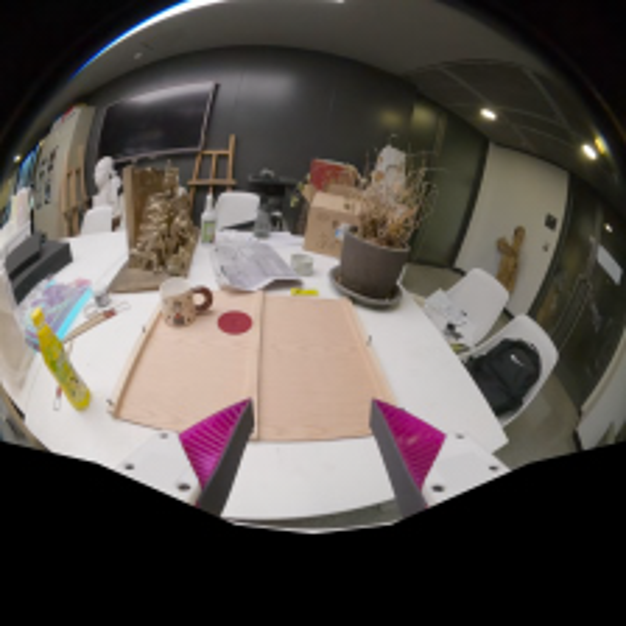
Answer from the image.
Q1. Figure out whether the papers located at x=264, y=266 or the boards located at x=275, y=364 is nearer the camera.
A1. The boards.

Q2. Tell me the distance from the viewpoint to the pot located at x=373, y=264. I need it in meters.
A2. Somewhere near 0.73 m.

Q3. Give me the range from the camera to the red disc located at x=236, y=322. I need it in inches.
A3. Estimated at 24 in.

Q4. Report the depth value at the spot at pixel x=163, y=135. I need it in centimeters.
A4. Approximately 163 cm.

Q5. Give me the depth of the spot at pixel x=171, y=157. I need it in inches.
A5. Looks like 74 in.

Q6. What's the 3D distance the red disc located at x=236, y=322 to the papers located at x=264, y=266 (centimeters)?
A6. The distance is about 32 cm.

